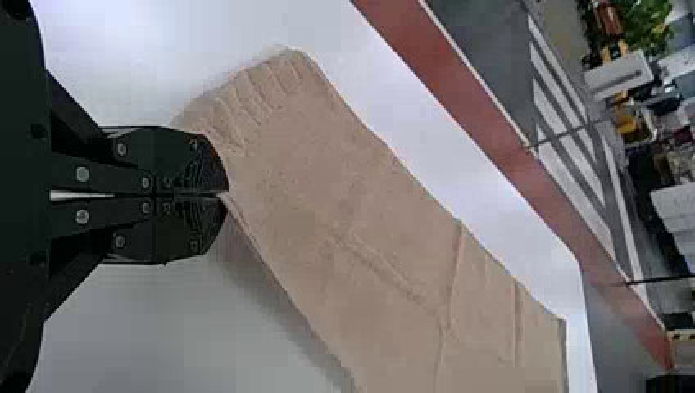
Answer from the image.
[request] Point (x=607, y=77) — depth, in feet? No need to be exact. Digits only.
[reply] 21
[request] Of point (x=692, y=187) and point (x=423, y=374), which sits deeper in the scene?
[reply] point (x=692, y=187)
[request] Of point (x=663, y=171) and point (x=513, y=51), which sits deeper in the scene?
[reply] point (x=663, y=171)
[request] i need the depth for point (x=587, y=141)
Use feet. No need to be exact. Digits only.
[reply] 19
